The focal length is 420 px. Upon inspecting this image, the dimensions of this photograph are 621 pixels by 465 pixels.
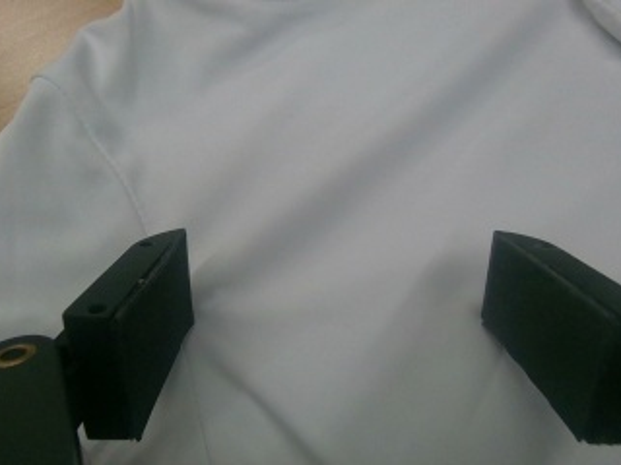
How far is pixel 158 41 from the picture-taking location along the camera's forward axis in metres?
0.156

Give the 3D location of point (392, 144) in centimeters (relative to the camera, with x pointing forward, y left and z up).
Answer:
(13.2, -2.6, 2.7)

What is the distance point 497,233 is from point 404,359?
3.6 cm

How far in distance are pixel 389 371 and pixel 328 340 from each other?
1.6cm

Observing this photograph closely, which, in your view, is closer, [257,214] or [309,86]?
[257,214]

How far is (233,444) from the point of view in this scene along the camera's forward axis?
3.55 inches

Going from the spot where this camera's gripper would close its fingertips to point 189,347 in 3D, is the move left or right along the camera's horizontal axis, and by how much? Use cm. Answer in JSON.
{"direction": "left", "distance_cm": 3.6}

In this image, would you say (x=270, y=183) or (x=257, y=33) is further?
(x=257, y=33)

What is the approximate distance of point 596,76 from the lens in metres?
0.148

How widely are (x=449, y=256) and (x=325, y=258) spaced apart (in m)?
0.033

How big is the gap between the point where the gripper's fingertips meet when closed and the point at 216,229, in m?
0.034

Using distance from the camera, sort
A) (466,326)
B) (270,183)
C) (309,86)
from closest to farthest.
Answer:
(466,326), (270,183), (309,86)

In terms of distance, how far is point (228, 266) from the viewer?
0.364 feet

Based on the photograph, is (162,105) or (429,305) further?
(162,105)

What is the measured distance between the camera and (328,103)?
14.1 cm

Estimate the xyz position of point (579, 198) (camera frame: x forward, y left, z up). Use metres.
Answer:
(0.123, -0.078, 0.010)

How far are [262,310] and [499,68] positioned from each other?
0.390 ft

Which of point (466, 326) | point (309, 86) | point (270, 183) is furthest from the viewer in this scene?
point (309, 86)

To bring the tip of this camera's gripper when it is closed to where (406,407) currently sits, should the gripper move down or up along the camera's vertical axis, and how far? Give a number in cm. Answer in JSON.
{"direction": "down", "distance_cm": 3.2}

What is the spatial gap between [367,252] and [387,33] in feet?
0.304

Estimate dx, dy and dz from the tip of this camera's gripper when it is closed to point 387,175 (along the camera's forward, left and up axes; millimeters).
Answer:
(12, -16, 25)

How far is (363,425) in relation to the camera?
0.092 m

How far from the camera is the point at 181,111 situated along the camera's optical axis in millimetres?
138

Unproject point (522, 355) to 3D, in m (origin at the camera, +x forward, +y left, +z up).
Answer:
(0.080, -0.040, -0.023)

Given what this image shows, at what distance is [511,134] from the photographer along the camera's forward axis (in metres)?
0.135

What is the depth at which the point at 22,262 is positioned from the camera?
111 mm

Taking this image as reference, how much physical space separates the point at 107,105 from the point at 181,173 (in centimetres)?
4.1
